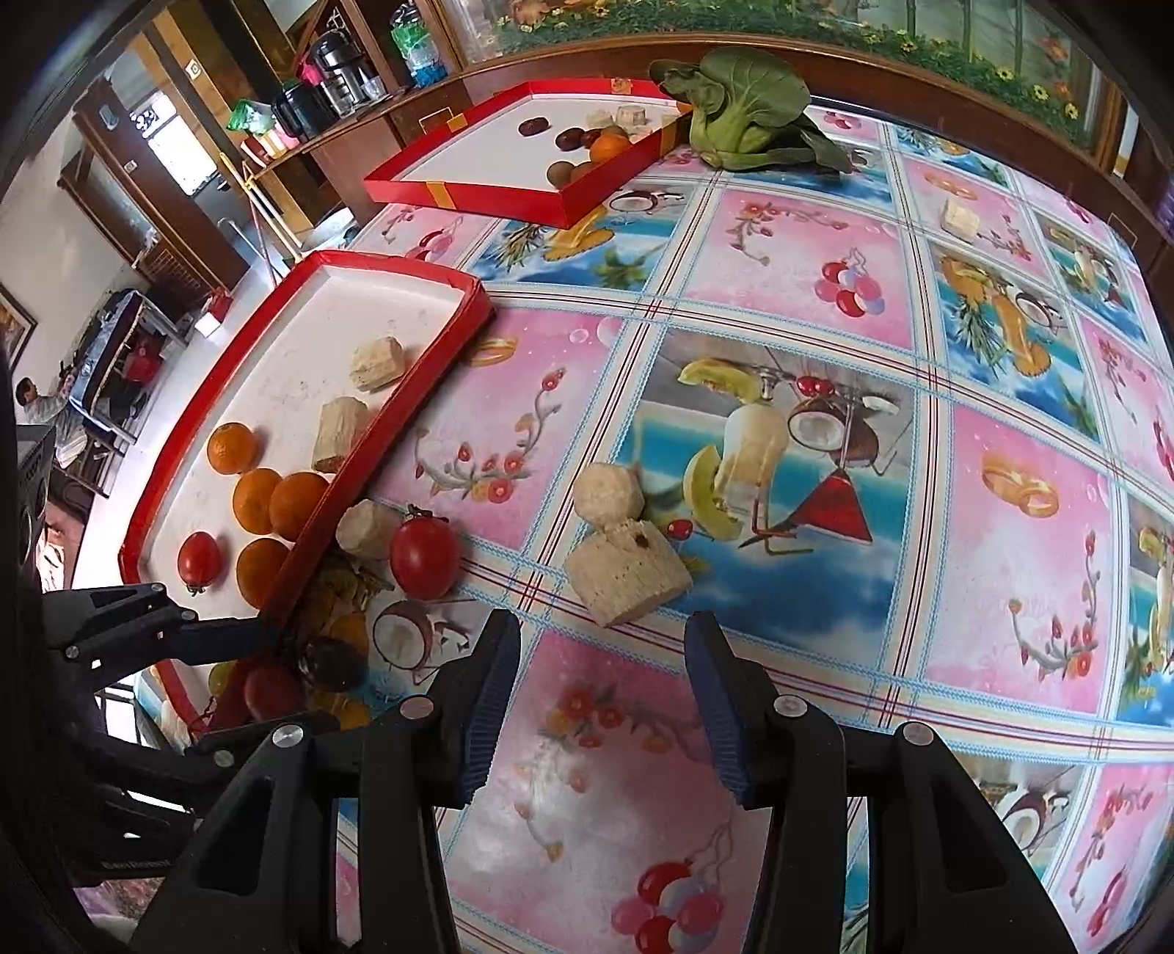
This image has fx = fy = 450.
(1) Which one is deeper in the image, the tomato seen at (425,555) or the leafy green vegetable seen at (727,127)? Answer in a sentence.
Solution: It's the leafy green vegetable.
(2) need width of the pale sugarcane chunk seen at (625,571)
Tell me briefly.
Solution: About 0.034 m across.
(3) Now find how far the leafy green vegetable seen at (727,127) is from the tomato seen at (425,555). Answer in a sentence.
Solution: It comes to 0.329 m.
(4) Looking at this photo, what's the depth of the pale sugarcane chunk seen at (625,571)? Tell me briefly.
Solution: About 0.143 m from the camera.
